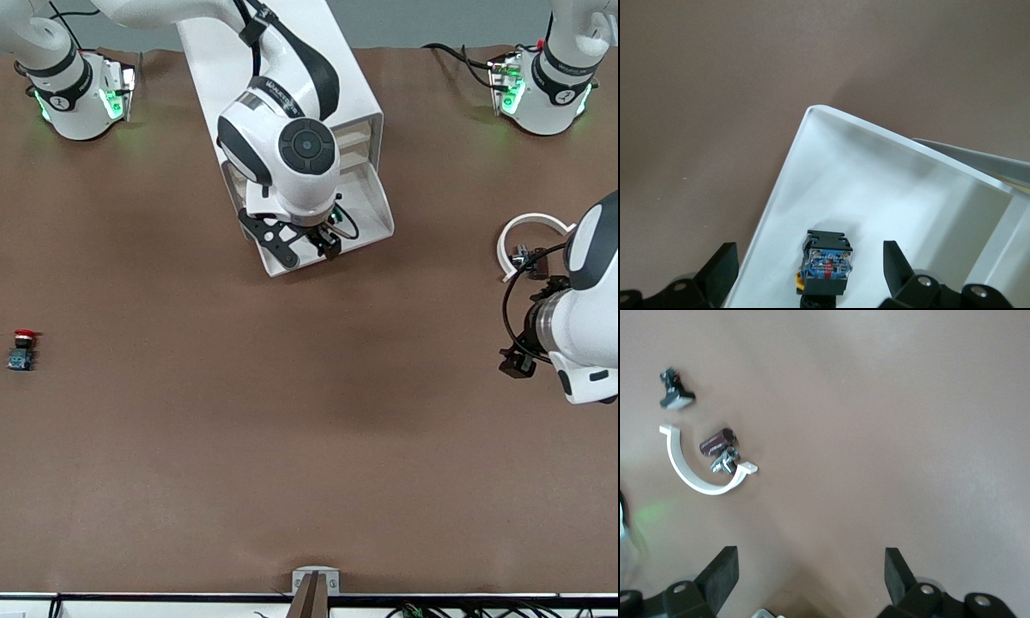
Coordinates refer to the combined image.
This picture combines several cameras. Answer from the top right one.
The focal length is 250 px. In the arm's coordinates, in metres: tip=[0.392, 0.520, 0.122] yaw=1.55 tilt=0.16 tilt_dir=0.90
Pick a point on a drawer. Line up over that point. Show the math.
Drawer: pixel (876, 186)
Where the gripper would land: (807, 218)
Gap right in the picture ~ 0.060 m
Gap up in the picture ~ 0.023 m
Picture right, in the arm's axes = (cos(yaw), sin(yaw)) = (cos(1.55), sin(1.55)) = (0.021, 1.000)
Picture up, in the arm's axes = (-sin(yaw), cos(yaw)) = (-1.000, 0.021)
Move = gap right * picture right + gap up * picture up = 0.060 * (0.021, 1.000) + 0.023 * (-1.000, 0.021) = (-0.022, 0.060) m
Target = tip + move = (0.392, 0.520) + (-0.022, 0.060) = (0.370, 0.580) m
Length of the move = sqrt((-0.022)**2 + 0.060**2) = 0.064 m
Lined up before the move (within 0.02 m)? 0.064 >= 0.02, so no
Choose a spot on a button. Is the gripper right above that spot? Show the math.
Button: pixel (826, 259)
Where the gripper would land: (807, 218)
Gap right in the picture ~ 0.012 m
Gap up in the picture ~ -0.021 m
Picture right, in the arm's axes = (cos(yaw), sin(yaw)) = (cos(1.55), sin(1.55)) = (0.021, 1.000)
Picture up, in the arm's axes = (-sin(yaw), cos(yaw)) = (-1.000, 0.021)
Move = gap right * picture right + gap up * picture up = 0.012 * (0.021, 1.000) + (-0.021) * (-1.000, 0.021) = (0.021, 0.012) m
Target = tip + move = (0.392, 0.520) + (0.021, 0.012) = (0.413, 0.532) m
Length of the move = sqrt(0.021**2 + 0.012**2) = 0.024 m
Lined up (within 0.02 m)? 0.024 >= 0.02, so no
